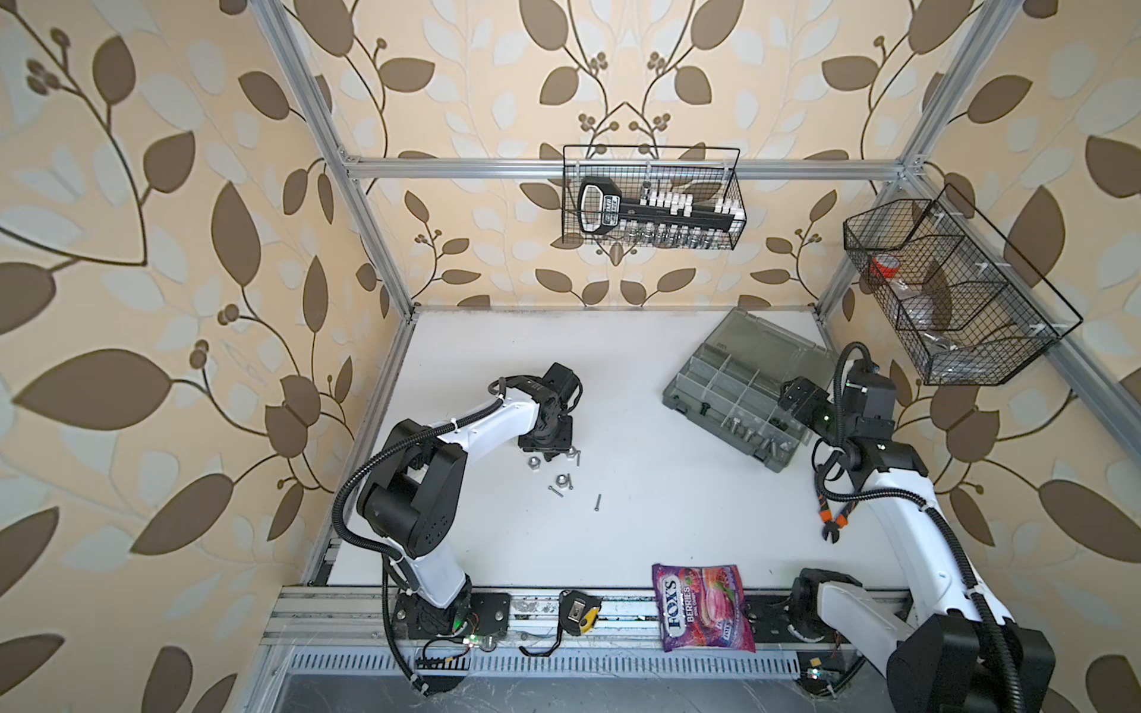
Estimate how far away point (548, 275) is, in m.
1.18
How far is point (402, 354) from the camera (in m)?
1.16
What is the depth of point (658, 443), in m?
1.00
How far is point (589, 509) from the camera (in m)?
0.88
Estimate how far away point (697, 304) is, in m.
1.26
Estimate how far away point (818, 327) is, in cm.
118.9
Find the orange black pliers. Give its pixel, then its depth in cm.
(832, 525), 84.4 cm
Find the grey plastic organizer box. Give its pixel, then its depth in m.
(741, 371), 1.065 m
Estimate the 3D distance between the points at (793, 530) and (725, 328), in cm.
52.8
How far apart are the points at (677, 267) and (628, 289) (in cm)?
14.8
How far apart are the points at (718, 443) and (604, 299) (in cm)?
50.8
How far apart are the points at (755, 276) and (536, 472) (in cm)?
76.6
